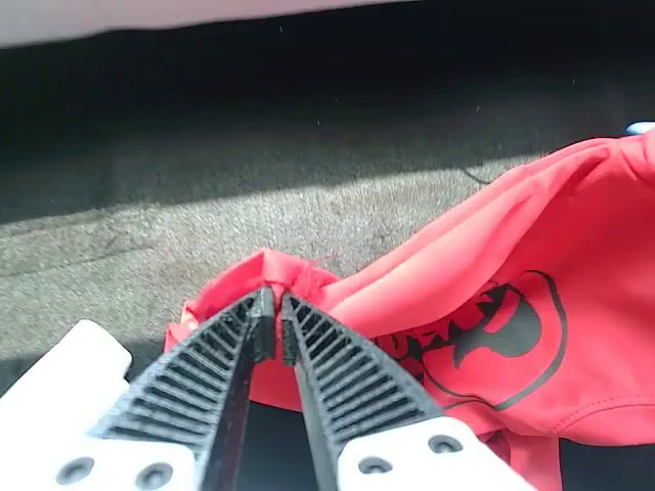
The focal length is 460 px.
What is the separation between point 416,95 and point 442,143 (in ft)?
0.161

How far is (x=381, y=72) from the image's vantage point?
1.320ft

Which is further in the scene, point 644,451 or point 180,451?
point 644,451

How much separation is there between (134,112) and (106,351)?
19.7 centimetres

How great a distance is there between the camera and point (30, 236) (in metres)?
0.364

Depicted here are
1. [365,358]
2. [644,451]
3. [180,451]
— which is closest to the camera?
[180,451]

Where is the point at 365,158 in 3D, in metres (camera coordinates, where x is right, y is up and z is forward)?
(0.040, 0.066, 0.380)

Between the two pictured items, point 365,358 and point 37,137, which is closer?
point 365,358

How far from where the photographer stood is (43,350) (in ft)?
1.116

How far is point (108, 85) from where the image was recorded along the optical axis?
1.308 feet

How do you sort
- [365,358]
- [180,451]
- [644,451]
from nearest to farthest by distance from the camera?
[180,451] < [365,358] < [644,451]

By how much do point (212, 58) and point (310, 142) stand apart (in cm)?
11.7

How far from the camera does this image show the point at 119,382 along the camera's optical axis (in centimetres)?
31.7

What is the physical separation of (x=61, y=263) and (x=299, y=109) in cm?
22.4

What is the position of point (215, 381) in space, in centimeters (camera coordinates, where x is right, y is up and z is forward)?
(-2.1, -3.0, 9.7)

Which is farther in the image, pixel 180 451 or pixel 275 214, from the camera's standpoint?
pixel 275 214

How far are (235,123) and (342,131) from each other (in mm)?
89

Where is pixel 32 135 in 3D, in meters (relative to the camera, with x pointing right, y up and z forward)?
(-0.235, 0.085, 0.387)

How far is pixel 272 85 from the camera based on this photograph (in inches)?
15.68

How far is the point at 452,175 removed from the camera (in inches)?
14.79

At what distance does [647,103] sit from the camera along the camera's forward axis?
1.299ft

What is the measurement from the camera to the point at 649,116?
39.3cm

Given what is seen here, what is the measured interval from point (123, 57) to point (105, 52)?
17 mm
